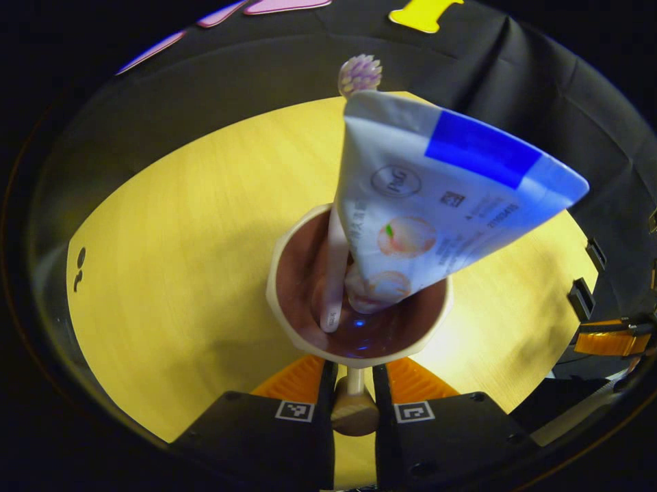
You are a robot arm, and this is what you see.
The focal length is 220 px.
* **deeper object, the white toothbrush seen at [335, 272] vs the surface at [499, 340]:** surface at [499, 340]
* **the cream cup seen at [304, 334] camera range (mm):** 84
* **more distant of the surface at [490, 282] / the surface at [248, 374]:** surface at [490, 282]
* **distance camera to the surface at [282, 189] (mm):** 270
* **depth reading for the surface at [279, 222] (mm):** 247
